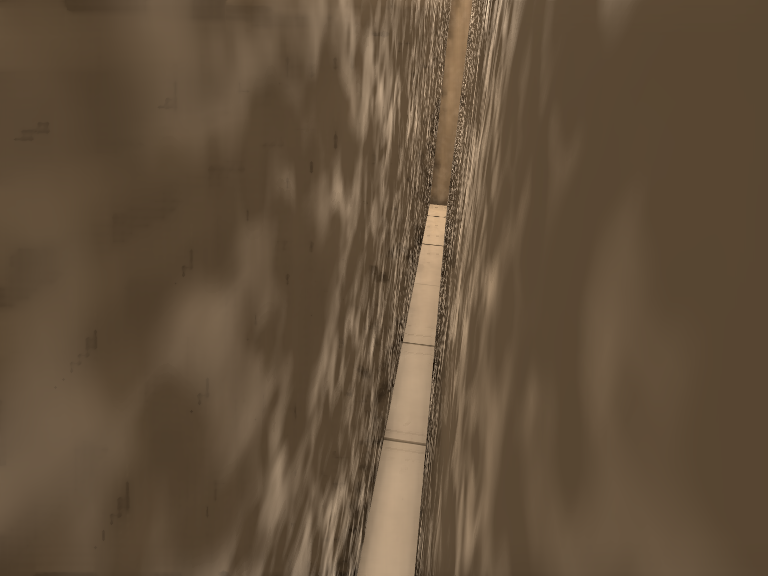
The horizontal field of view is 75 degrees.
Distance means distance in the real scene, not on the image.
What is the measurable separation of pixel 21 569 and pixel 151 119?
69 mm

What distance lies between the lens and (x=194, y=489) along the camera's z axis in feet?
0.39

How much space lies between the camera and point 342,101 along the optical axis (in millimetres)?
226

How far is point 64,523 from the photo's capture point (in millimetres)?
74

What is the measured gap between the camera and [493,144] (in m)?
0.23

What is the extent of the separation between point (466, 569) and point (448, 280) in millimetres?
518

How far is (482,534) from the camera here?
12.6cm

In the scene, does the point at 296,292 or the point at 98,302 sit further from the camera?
the point at 296,292

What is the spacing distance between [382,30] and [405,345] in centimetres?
82.0

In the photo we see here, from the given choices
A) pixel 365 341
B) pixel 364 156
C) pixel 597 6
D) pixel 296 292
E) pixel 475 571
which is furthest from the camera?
pixel 365 341

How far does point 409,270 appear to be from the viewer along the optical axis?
39.94 inches

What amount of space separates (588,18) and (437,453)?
0.37m

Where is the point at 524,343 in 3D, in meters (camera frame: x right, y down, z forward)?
(0.029, 0.011, 0.101)

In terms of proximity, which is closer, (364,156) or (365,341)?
(364,156)

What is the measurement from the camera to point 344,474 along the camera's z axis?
1.261ft

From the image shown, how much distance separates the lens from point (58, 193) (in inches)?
2.58

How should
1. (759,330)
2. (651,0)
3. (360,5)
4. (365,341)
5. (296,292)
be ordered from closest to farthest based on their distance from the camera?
(759,330) < (651,0) < (296,292) < (360,5) < (365,341)

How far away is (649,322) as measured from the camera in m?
0.04

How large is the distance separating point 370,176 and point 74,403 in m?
0.28

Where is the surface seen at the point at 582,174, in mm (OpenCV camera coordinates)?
(29, -17, 73)

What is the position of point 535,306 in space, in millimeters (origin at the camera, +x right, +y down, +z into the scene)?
(29, 4, 95)

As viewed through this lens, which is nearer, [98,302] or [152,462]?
[98,302]

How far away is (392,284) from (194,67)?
53.5 centimetres
